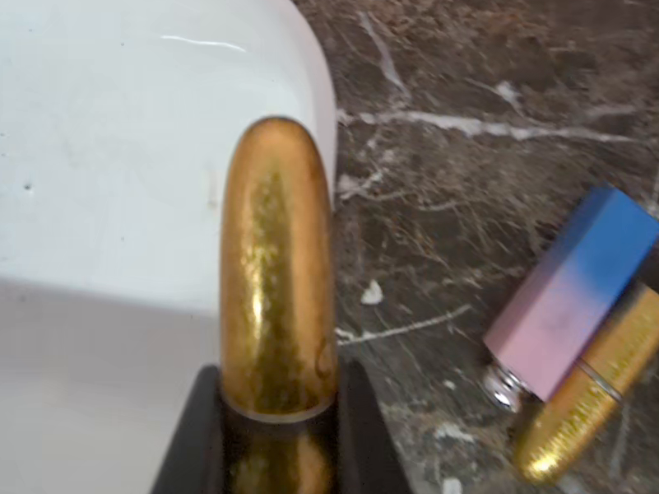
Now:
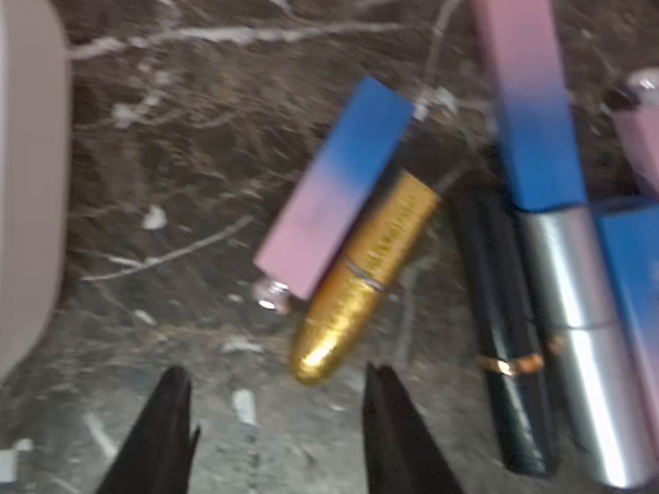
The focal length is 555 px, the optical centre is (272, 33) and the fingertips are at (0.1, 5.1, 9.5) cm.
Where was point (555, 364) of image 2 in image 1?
out of view
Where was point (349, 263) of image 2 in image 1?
[587, 369]
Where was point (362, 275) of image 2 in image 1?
[602, 384]
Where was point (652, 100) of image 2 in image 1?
out of view
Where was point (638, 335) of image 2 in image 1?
out of view
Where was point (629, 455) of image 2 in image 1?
out of view
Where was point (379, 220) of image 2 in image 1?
[620, 332]
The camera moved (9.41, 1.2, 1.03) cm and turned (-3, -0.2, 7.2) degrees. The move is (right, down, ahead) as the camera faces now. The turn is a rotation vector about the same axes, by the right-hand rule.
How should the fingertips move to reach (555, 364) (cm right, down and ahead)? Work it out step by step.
In image 1: out of view, so can't triangulate
Depth ≈ 17.1 cm
Right of the camera ≈ 8.8 cm
Down from the camera ≈ 9.5 cm
Offset = (right, down, depth) − fingertips = (8.8, 9.5, 17.1) − (0.1, 5.1, 9.5) = (8.7, 4.4, 7.6) cm
Between the fingers? no
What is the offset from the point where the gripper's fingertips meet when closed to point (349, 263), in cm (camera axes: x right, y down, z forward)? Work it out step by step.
In image 1: (587, 369)
Lens distortion: small
Without the rotation = (587, 369) rotated by (3, 0.2, -7.2) degrees = (618, 291)
Parallax in x = 618 − 349 = 269 px
Pixels from centre = 618 − 272 = 346 px
Depth = (focal length × move right − pixels from centre × move ahead) ÷ parallax = (555 × 9.41 − 346 × 1.03) ÷ 269 = (5222.55 − 356.38) ÷ 269 = 4866.17 ÷ 269 = 18.1 cm
Right of the camera ≈ 2.5 cm
Down from the camera ≈ 7.0 cm
Offset = (right, down, depth) − fingertips = (2.5, 7.0, 18.1) − (0.1, 5.1, 9.5) = (2.4, 1.9, 8.6) cm
Between the fingers? no
